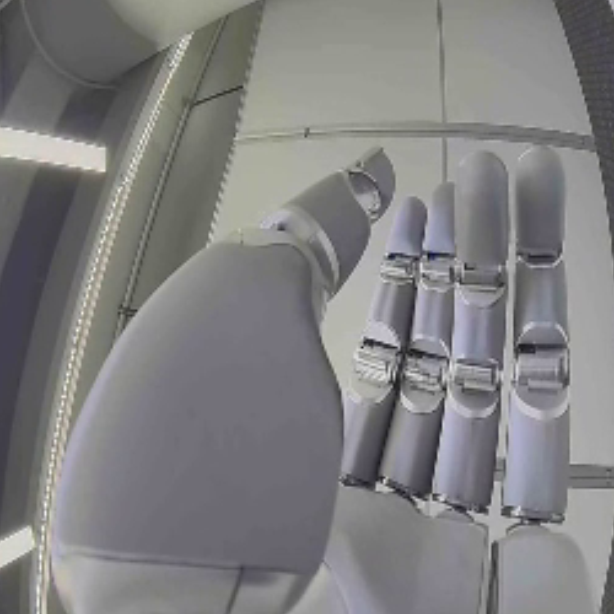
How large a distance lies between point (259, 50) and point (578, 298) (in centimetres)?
153.5

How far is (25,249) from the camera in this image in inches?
55.53

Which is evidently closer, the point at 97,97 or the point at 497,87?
the point at 497,87

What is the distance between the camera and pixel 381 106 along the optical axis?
1108 mm

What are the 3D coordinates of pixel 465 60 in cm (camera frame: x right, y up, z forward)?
(58.3, 72.6, 101.9)

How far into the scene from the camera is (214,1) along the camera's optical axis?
1.26 meters

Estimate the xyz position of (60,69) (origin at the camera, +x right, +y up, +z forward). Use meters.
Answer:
(-1.452, 1.094, 1.456)

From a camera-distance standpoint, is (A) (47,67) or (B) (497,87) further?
(A) (47,67)

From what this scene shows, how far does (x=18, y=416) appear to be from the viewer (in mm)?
1367

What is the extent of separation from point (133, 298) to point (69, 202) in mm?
586

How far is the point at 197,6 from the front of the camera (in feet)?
4.20

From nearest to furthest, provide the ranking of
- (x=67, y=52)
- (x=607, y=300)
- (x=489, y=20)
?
1. (x=607, y=300)
2. (x=489, y=20)
3. (x=67, y=52)

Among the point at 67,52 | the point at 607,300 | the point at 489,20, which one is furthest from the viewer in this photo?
the point at 67,52

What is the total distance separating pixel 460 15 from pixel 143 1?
1.43 metres

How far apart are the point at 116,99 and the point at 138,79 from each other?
0.18 metres

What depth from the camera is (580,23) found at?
0.28 meters

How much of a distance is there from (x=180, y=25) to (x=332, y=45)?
31.01 inches

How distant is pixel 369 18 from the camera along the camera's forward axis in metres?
1.21

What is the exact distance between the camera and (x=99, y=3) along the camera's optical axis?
3.904 feet

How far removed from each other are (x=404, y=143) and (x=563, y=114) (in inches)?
22.65

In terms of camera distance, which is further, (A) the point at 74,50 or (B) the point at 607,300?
(A) the point at 74,50

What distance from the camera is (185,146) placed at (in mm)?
1793

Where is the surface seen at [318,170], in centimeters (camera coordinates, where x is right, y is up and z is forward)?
(3.8, 38.3, 113.5)
